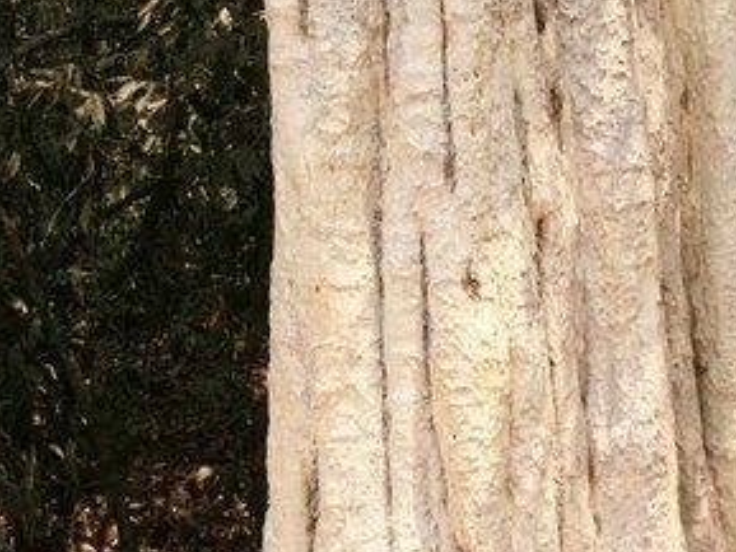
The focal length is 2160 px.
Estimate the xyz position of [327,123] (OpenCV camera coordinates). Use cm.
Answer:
(-6, -23, 322)

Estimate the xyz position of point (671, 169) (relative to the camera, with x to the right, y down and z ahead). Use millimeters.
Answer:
(480, -170, 3421)

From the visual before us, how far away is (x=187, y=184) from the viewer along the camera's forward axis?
6.43 meters

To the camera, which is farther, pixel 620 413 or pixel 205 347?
pixel 205 347

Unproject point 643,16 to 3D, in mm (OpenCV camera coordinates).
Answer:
(429, -405, 3375)

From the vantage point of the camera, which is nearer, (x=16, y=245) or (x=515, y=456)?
(x=515, y=456)

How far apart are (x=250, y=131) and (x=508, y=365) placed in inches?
121

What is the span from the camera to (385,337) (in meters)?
3.22

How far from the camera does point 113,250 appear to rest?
657 cm

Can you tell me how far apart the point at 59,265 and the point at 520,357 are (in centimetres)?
342

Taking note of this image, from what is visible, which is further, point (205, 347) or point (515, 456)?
point (205, 347)

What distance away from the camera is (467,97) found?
125 inches

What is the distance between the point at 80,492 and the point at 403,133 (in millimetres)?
3555

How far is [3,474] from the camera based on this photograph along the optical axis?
6.07 meters

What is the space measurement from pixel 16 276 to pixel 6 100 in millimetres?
496

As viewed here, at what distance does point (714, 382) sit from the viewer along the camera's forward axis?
354cm

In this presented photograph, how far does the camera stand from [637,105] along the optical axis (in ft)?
10.9

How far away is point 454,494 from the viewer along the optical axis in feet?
10.5

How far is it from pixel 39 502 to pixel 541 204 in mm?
3337

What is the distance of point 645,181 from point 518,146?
22 cm

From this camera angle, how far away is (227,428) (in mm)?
6655
